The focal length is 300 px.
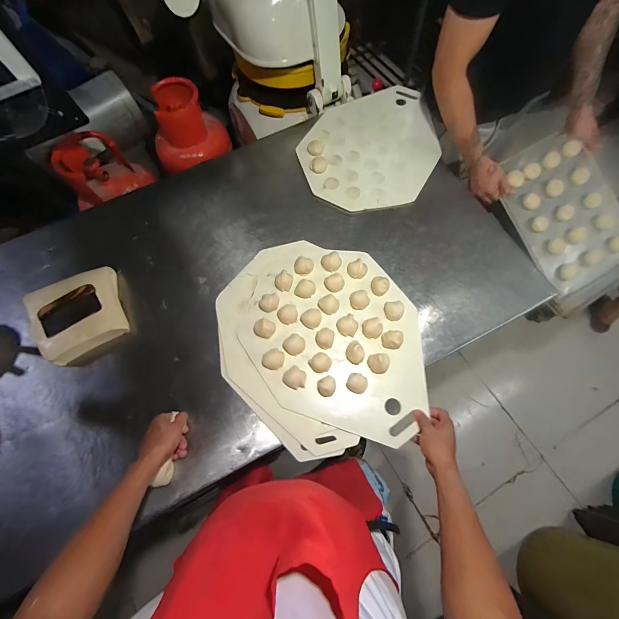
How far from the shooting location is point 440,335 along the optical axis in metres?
0.730

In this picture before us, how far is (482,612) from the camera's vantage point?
355 mm

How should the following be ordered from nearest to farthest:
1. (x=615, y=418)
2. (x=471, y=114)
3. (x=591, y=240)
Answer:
(x=471, y=114) < (x=591, y=240) < (x=615, y=418)

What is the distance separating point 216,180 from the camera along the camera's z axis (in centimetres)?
106.5

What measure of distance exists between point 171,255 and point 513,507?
63.96 inches

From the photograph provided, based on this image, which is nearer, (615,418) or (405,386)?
(405,386)

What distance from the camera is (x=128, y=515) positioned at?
0.463 m

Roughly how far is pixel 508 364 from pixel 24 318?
182.3 cm

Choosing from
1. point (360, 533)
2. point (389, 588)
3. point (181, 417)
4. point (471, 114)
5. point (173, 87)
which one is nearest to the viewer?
point (389, 588)

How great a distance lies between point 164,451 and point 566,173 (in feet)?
4.322

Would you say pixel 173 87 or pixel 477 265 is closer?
pixel 477 265

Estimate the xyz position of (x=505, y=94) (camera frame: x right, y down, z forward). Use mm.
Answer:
(566, -621, 862)

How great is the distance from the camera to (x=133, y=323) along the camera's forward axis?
2.579 ft

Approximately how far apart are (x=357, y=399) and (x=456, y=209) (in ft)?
2.074

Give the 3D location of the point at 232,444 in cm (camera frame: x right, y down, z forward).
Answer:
(-17.5, 30.9, 68.3)

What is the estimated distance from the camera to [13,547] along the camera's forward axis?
2.051ft

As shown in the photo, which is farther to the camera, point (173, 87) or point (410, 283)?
point (173, 87)

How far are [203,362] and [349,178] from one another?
0.682m

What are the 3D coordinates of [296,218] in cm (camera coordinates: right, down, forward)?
(-3.7, -26.3, 86.6)

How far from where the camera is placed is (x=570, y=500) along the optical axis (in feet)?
4.009

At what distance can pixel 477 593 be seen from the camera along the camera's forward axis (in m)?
0.372

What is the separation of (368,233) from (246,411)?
0.575 metres

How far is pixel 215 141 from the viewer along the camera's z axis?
1.250 m
